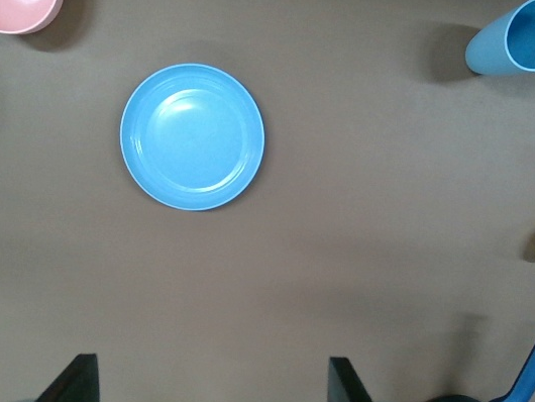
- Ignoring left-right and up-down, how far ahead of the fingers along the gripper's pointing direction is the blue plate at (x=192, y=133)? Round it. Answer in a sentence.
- Counting only the direction the gripper points, the blue plate is ahead of the jaw tips by 16 inches.
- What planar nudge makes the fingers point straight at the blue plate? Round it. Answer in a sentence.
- For the TCP to aim directly at the blue plate, the required in-plane correction is 2 inches left and 6 inches up.
